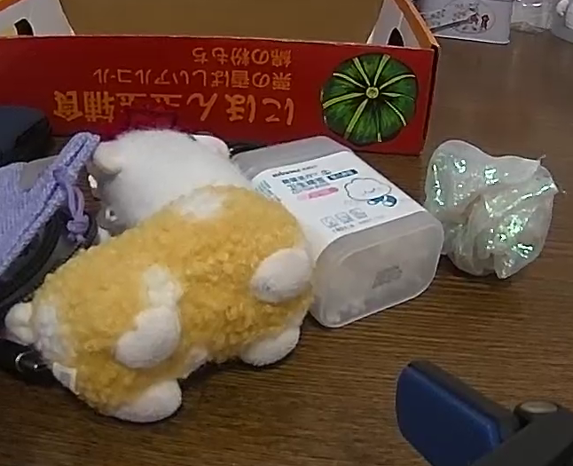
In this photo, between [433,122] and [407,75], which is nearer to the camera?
[407,75]

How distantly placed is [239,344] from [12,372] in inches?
3.33

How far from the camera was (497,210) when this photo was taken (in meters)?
0.273

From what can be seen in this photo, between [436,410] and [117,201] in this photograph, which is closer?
[436,410]

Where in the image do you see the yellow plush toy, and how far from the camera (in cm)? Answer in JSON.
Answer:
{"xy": [173, 304], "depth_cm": 19.9}

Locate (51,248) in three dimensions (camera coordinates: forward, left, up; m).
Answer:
(0.228, 0.085, -0.006)

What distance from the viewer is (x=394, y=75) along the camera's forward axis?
1.249ft

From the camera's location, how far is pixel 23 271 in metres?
0.217

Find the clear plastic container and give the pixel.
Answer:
(348, 234)

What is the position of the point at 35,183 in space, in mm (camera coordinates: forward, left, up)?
(262, 105, 21)

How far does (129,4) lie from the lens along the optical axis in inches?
23.01

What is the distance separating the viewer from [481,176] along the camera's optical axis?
0.923 feet

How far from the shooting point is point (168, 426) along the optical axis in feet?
0.706

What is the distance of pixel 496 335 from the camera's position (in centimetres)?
26.7

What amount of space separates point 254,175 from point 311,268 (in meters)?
0.066

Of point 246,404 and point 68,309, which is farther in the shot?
point 246,404

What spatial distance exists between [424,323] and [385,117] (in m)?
0.164

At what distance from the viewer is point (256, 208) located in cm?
22.8

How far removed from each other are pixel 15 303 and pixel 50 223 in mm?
33
